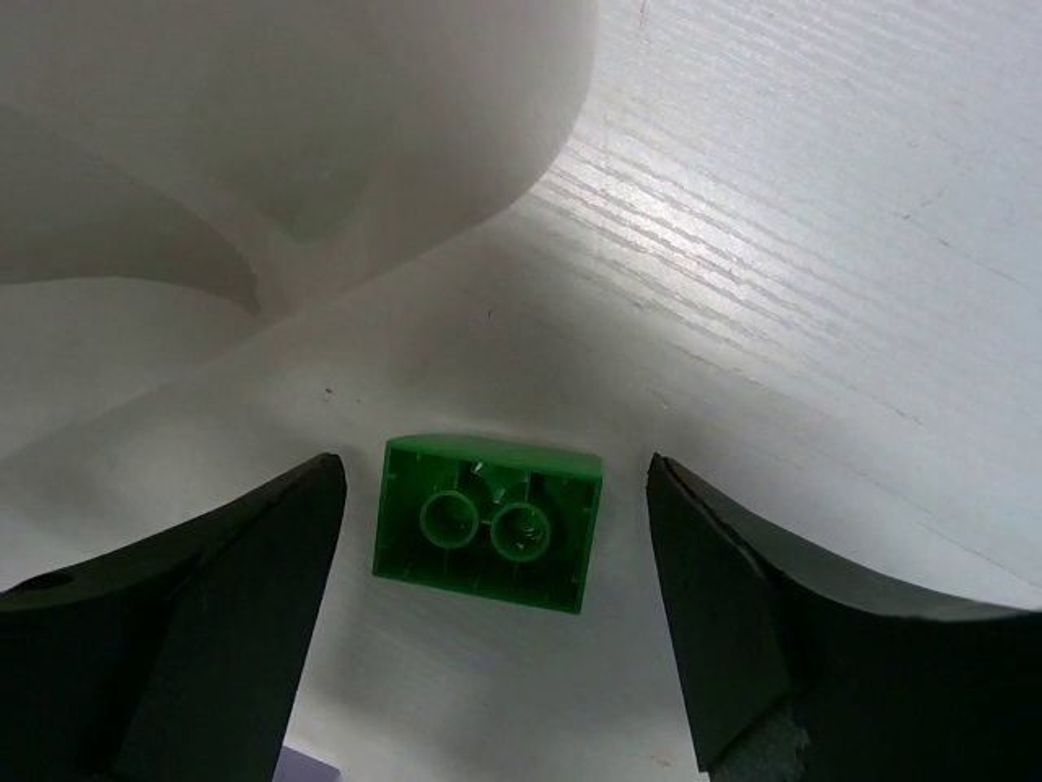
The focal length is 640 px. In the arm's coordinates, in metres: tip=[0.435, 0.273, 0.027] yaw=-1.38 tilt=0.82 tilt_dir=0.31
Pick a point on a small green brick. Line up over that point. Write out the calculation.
Small green brick: at (485, 517)
Spot straight below the gripper: (494, 471)
Error right in the picture ≈ -0.001 m
Error up in the picture ≈ -0.008 m
Picture right, in the arm's axes = (cos(yaw), sin(yaw)) = (cos(-1.38), sin(-1.38)) = (0.190, -0.982)
Picture up, in the arm's axes = (-sin(yaw), cos(yaw)) = (0.982, 0.190)
Move = error right × picture right + error up × picture up = -0.001 × (0.190, -0.982) + (-0.008) × (0.982, 0.190) = (-0.008, -0.001) m
Target = tip + move = (0.435, 0.273) + (-0.008, -0.001) = (0.427, 0.272) m
Length of the move = √((-0.008)² + (-0.001)²) = 0.008 m
Lined up before moving (within 0.02 m)? 0.008 < 0.02, so yes
